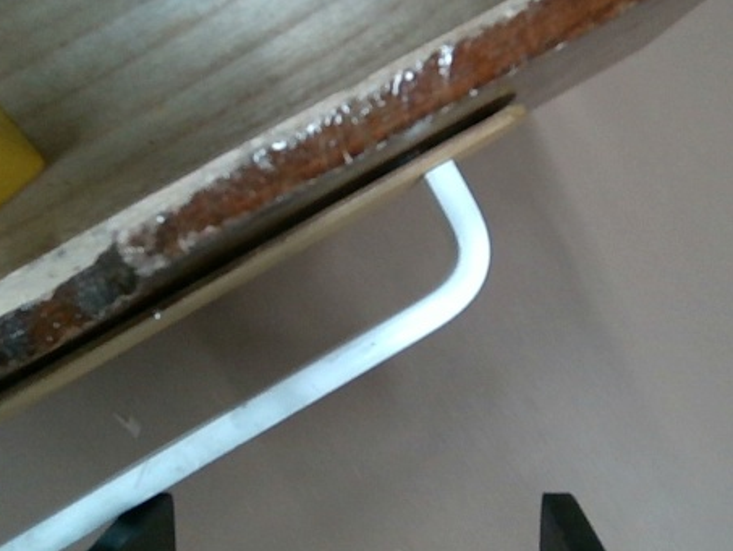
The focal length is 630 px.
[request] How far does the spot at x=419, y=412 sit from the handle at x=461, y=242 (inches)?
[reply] Roughly 5.7 inches.
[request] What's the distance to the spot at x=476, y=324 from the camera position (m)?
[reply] 0.280 metres from the camera.
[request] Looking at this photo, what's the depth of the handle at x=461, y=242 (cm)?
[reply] I'd estimate 15.1 centimetres.
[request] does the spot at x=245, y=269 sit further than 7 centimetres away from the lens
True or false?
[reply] true
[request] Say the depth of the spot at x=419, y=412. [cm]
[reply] Roughly 27.7 centimetres.
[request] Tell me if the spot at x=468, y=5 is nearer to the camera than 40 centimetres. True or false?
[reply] true
